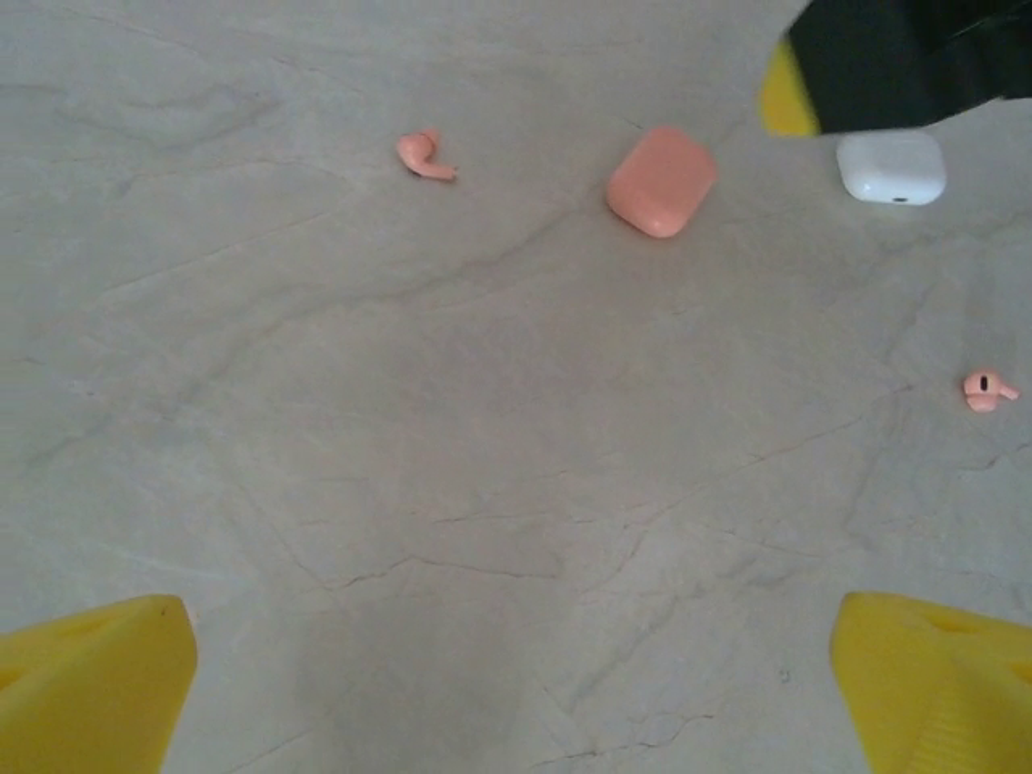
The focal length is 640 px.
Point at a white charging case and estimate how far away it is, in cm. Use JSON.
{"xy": [890, 168], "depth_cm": 34.4}
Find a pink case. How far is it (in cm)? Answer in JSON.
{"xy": [665, 178], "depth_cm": 31.7}
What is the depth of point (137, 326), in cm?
26.8
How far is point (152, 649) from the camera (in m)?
0.09
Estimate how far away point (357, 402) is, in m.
0.27
